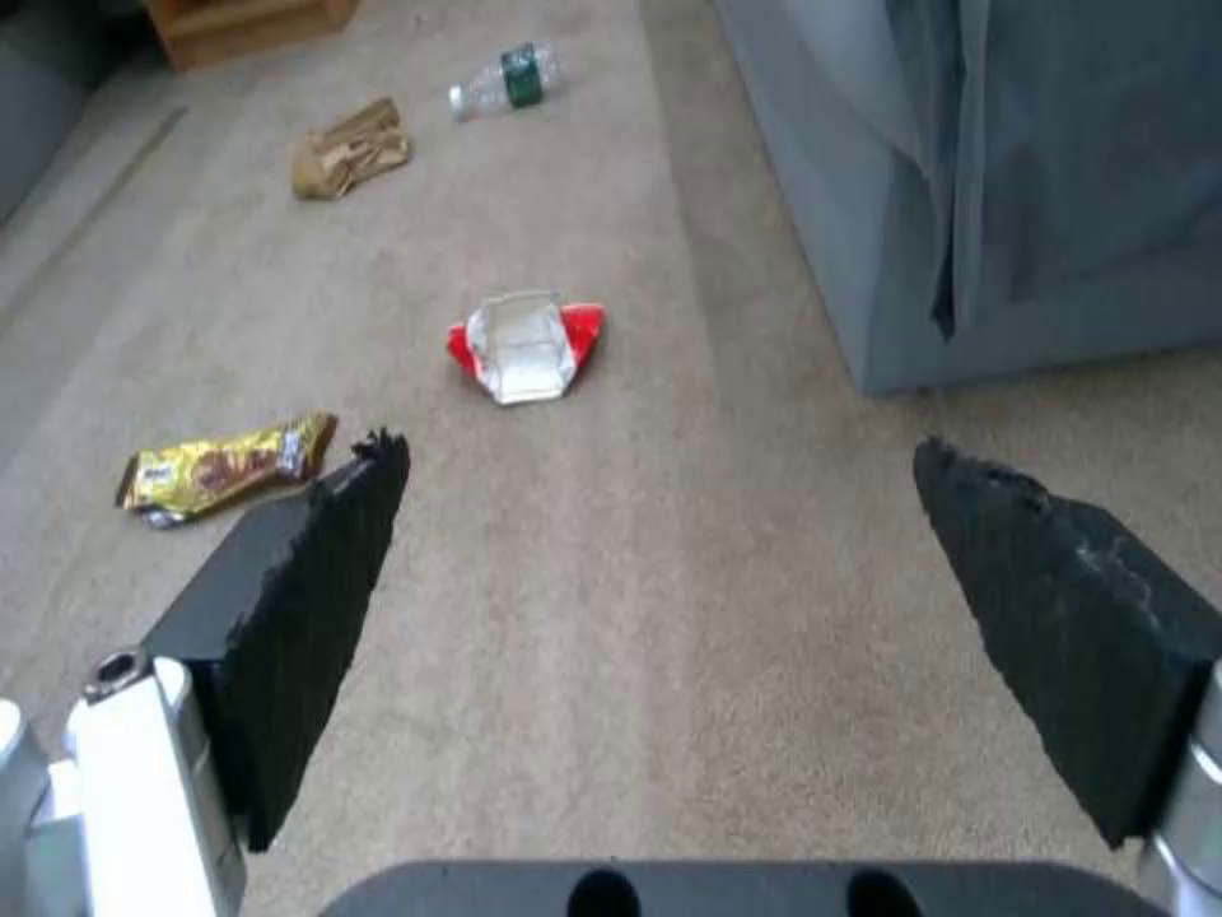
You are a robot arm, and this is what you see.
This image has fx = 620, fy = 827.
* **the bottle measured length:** 0.18 m
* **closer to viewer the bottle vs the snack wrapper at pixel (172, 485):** The snack wrapper
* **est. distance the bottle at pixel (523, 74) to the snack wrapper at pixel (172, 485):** 0.66 m
